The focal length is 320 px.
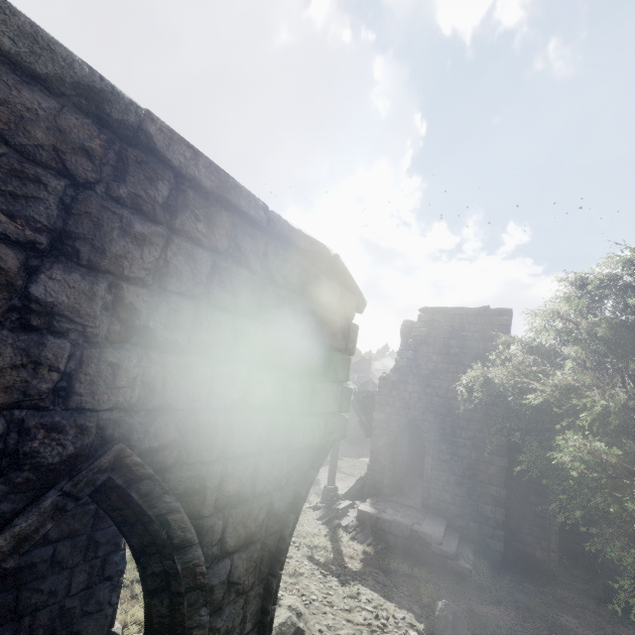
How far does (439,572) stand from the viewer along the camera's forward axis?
11.6 m

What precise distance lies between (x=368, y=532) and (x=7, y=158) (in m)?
15.5

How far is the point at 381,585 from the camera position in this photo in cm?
985

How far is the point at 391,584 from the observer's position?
395 inches

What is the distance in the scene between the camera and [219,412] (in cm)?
265

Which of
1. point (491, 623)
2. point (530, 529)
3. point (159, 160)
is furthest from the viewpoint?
point (530, 529)

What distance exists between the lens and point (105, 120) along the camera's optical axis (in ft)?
6.11

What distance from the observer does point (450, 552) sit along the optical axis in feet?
39.0

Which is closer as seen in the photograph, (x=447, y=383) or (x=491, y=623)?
(x=491, y=623)

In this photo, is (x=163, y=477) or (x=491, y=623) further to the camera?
(x=491, y=623)

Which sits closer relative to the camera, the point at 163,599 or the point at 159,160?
the point at 159,160

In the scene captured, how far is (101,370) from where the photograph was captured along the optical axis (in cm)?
190

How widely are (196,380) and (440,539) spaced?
45.2ft

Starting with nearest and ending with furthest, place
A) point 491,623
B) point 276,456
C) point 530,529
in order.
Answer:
point 276,456
point 491,623
point 530,529

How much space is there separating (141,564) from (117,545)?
3831 millimetres

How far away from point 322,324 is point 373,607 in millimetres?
9258

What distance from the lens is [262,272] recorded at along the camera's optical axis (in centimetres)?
303

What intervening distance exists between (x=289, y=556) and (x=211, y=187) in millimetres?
11819

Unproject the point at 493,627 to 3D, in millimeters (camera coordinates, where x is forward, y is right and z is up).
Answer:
(8906, 4940, -8698)

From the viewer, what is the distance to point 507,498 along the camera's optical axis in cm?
1429

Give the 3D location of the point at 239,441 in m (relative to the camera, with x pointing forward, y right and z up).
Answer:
(2.85, -0.70, -1.11)

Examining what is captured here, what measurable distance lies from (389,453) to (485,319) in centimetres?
811

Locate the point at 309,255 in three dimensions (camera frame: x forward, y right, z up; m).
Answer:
(3.63, -0.10, 0.71)
